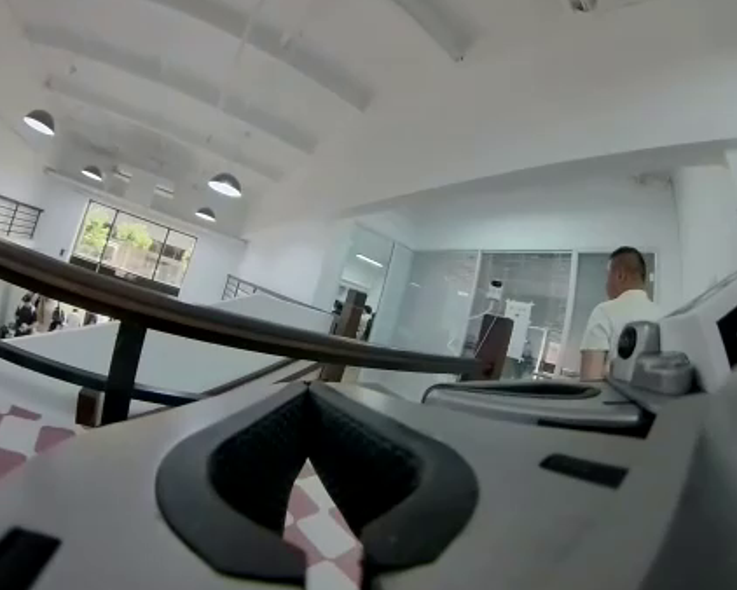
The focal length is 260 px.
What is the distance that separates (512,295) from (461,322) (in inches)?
29.71

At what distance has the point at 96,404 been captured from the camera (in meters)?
1.243

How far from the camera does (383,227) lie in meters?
3.940

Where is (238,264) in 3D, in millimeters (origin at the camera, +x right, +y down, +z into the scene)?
(-2814, -628, 5233)

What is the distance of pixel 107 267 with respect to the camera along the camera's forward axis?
3.746 metres

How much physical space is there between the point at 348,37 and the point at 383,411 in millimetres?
3246

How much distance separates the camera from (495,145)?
1700 mm

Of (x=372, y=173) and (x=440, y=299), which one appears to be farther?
(x=440, y=299)

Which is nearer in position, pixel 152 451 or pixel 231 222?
pixel 152 451

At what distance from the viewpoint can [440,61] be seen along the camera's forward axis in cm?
213.8

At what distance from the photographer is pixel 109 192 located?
11.748ft

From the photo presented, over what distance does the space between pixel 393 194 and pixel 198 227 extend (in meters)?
4.580

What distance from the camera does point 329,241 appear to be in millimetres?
3426

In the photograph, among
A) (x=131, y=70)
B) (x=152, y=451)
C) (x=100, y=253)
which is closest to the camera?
(x=152, y=451)

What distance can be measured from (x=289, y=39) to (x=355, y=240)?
2800 mm

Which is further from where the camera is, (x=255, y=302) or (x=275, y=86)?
(x=275, y=86)

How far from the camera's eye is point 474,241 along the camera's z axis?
12.133 ft

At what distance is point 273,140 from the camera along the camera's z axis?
3653mm

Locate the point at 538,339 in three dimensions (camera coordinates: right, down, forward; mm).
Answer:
(2078, 573, 3117)

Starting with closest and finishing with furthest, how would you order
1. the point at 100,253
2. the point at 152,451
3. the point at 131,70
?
the point at 152,451 < the point at 131,70 < the point at 100,253

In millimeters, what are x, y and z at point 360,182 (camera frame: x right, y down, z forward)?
(-54, -1244, 2771)

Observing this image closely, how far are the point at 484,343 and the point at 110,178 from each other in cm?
690.2

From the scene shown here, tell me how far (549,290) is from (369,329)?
2.469 m
